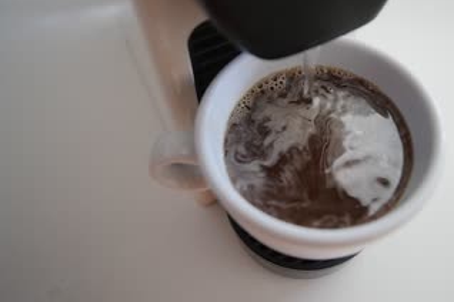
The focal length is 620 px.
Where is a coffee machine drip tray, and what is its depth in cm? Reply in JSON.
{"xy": [203, 73], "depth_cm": 26.4}
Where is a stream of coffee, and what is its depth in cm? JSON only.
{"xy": [310, 69], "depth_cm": 27.2}
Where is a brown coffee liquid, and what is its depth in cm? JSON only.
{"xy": [319, 148], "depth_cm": 27.6}
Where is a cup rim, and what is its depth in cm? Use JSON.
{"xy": [293, 228], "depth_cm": 21.7}
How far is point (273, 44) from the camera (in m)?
0.197
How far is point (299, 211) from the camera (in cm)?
25.7
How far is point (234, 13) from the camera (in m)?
0.191
